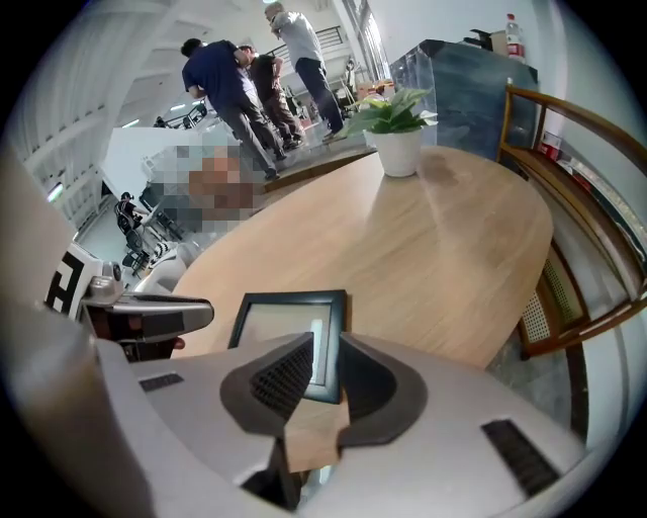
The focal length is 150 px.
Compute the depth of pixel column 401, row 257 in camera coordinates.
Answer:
0.186 m.
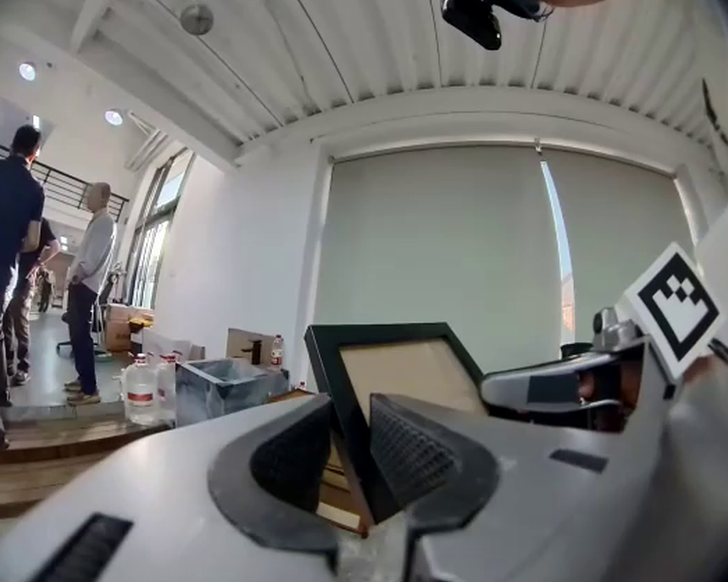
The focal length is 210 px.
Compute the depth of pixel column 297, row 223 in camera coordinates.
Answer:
1.510 m.
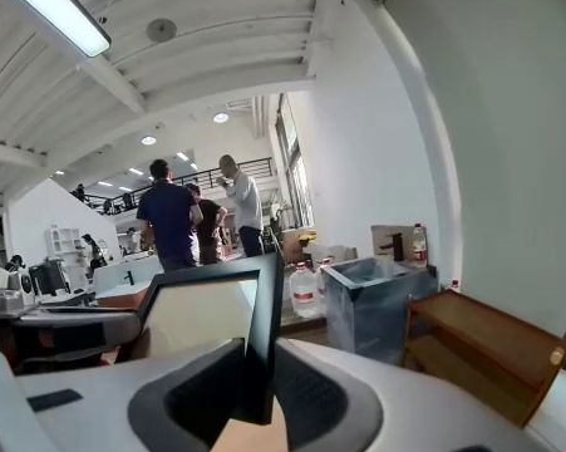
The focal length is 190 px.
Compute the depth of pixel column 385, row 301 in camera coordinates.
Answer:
0.821 m.
